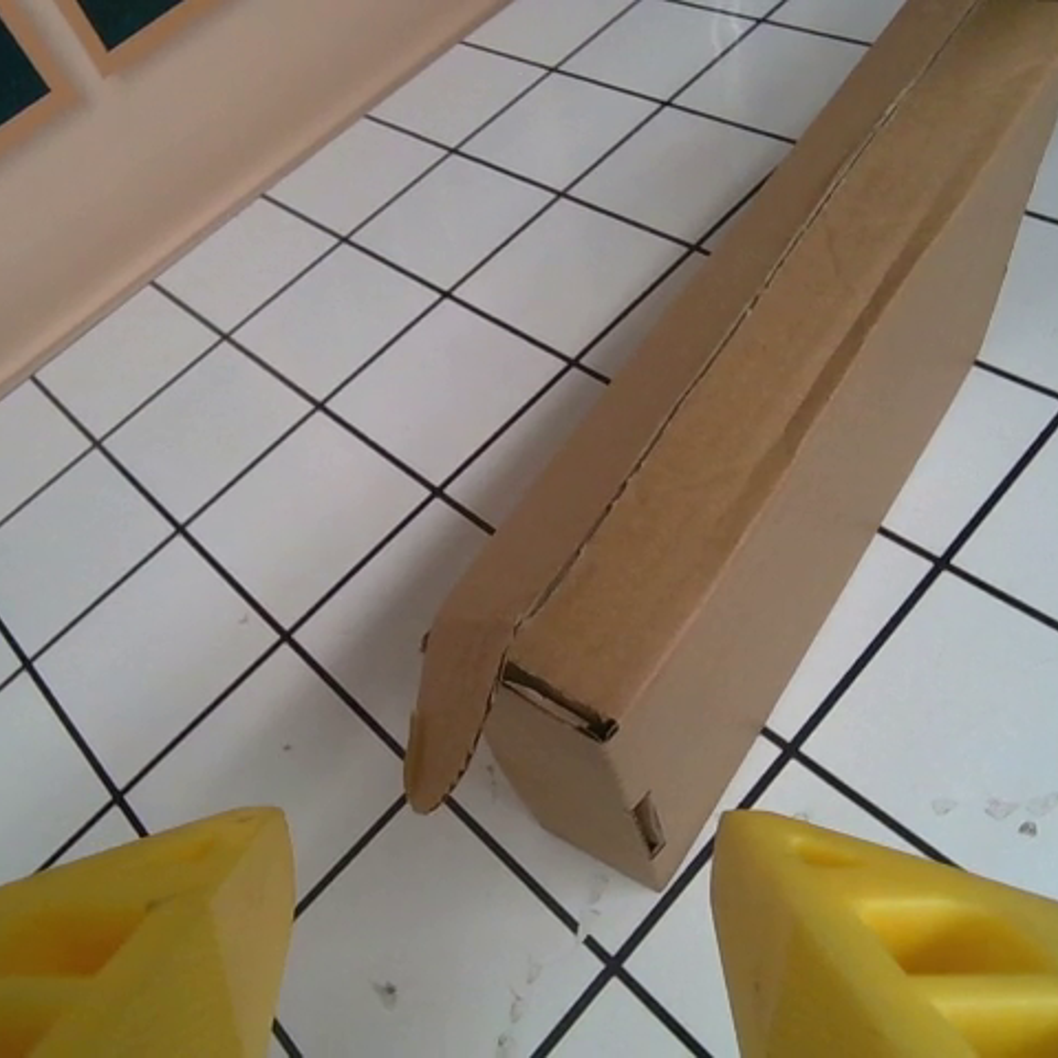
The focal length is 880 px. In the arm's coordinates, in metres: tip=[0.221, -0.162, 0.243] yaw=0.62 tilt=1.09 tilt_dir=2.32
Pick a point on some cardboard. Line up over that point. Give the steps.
Cardboard: pixel (627, 633)
Spot straight below the gripper: (662, 1047)
Gap right in the picture ≈ 0.010 m (as if seen from straight overhead; perspective puts the point's pixel left of the landing spot)
Gap up in the picture ≈ 0.066 m
Picture right, in the arm's axes = (cos(yaw), sin(yaw)) = (cos(0.62), sin(0.62)) = (0.814, 0.581)
Picture up, in the arm's axes = (-sin(yaw), cos(yaw)) = (-0.581, 0.814)
Move = gap right × picture right + gap up × picture up = 0.010 × (0.814, 0.581) + 0.066 × (-0.581, 0.814) = (-0.030, 0.060) m
New position = tip + move = (0.221, -0.162) + (-0.030, 0.060) = (0.191, -0.102) m
Length of the move = √((-0.030)² + 0.060²) = 0.067 m
Lined up before the move (within 0.02 m)? 0.067 ≥ 0.02, so no
